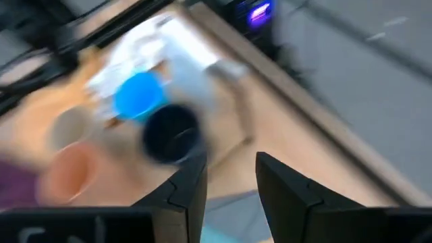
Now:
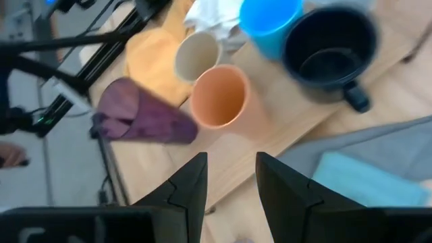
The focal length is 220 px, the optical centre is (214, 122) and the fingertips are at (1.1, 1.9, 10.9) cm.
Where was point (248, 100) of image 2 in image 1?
[96, 177]
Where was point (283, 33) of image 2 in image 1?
[144, 119]
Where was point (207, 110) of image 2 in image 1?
[61, 183]
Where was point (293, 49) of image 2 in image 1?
[151, 135]
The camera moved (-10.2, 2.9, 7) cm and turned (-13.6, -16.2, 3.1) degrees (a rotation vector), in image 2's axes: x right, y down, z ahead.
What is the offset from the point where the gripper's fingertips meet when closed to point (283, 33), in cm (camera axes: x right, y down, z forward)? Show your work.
Same point in image 1: (144, 119)
Lens distortion: small
Corrected for the turn = (144, 119) rotated by (13.6, 16.2, -3.1) degrees = (206, 69)
Shift in x = 206 - 283 = -77 px
Pixels from centre = 206 - 214 = -8 px
Depth = (focal length × move right - pixels from centre × move ahead) / shift = (220 × (-10.2) - (-8) × 7) / (-77) = (-2244 - (-56)) / (-77) = -2188 / (-77) = 28.4 cm
Right of the camera ≈ 9.0 cm
Down from the camera ≈ -11.6 cm
Offset = (right, down, depth) - fingertips = (9.0, -11.6, 28.4) - (1.1, 1.9, 10.9) = (7.9, -13.5, 17.5) cm
Between the fingers? no
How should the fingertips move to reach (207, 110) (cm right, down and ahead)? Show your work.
Same point in image 1: (61, 183)
Lens distortion: small
Corrected for the turn = (61, 183) rotated by (13.6, 16.2, -3.1) degrees = (145, 130)
Shift in x = 145 - 207 = -62 px
Pixels from centre = 145 - 214 = -69 px
Depth = (focal length × move right - pixels from centre × move ahead) / shift = (220 × (-10.2) - (-69) × 7) / (-62) = (-2244 - (-483)) / (-62) = -1761 / (-62) = 28.4 cm
Right of the camera = (x - centre x) × depth / focal length = (207 - 214) × 28.4 / 220 = -0.9 cm
Down from the camera = (y - centre y) × depth / focal length = (110 - 122) × 28.4 / 220 = -1.5 cm
Offset = (right, down, depth) - fingertips = (-0.9, -1.5, 28.4) - (1.1, 1.9, 10.9) = (-2.0, -3.4, 17.5) cm
Between the fingers? no
